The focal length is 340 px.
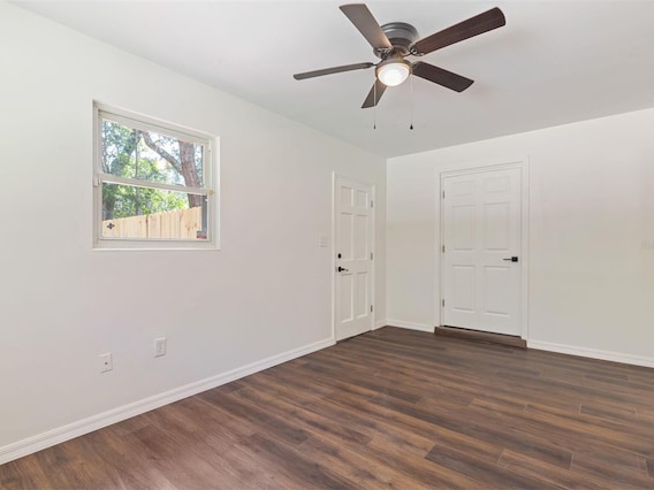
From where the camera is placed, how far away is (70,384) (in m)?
2.00

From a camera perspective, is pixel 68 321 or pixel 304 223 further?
pixel 304 223

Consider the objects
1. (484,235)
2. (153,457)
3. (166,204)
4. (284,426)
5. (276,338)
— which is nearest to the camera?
(153,457)

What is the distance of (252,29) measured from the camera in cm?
203

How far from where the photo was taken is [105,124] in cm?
224

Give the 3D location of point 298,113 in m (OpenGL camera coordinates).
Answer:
(-0.28, 1.30, -3.32)

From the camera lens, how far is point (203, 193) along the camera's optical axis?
2763 mm

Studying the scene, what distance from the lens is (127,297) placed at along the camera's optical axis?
2.25 meters

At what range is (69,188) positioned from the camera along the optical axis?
200 cm

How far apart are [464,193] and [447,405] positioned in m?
2.80

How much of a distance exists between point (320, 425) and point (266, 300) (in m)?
1.33

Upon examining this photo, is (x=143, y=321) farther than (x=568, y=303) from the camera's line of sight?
No

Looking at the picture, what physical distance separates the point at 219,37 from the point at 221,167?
1003mm

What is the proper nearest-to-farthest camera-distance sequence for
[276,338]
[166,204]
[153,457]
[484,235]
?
[153,457] < [166,204] < [276,338] < [484,235]

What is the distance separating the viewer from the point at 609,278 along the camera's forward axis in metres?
3.51

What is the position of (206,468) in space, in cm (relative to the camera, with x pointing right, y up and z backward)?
(-63, -118, -175)

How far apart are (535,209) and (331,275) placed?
2.43 metres

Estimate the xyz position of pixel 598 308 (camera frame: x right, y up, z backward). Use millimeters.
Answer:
(2767, -654, -3564)

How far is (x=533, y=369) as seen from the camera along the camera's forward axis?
3222mm

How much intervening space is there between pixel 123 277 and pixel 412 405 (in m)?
2.22

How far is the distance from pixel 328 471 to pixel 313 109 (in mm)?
2881

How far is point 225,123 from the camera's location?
2.88 m
